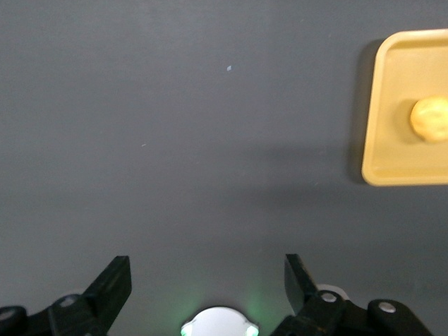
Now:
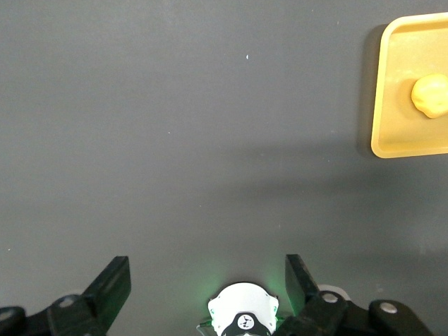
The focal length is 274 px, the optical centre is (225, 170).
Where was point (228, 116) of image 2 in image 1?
[207, 131]
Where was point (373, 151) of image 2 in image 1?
[365, 176]
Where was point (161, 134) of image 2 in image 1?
[136, 146]
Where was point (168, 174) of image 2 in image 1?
[142, 188]
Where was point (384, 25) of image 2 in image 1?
[381, 40]
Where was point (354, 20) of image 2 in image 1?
[348, 33]
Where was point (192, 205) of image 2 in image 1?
[168, 222]
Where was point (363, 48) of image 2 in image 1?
[357, 63]
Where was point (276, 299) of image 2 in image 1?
[255, 327]
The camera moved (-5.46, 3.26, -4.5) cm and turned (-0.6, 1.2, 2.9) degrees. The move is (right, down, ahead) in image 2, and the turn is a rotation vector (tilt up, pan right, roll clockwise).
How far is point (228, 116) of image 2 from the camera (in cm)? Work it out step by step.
Same point in image 1: (207, 131)
Lens distortion: small
Without the rotation = (207, 131) rotated by (0.6, -1.2, -2.9) degrees = (199, 129)
Parallax in x = 199 - 228 = -29 px
Pixels from centre = 199 - 225 = -26 px
Depth = (focal length * move right - pixels from centre * move ahead) / parallax = (274 * (-5.46) - (-26) * (-4.5)) / (-29) = (-1496.04 - 117) / (-29) = -1613.04 / (-29) = 55.6 cm
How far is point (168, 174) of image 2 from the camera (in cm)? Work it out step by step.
Same point in image 1: (142, 188)
Lens distortion: small
Without the rotation = (142, 188) rotated by (0.6, -1.2, -2.9) degrees = (137, 190)
Parallax in x = 137 - 168 = -31 px
Pixels from centre = 137 - 225 = -88 px
Depth = (focal length * move right - pixels from centre * move ahead) / parallax = (274 * (-5.46) - (-88) * (-4.5)) / (-31) = (-1496.04 - 396) / (-31) = -1892.04 / (-31) = 61.0 cm
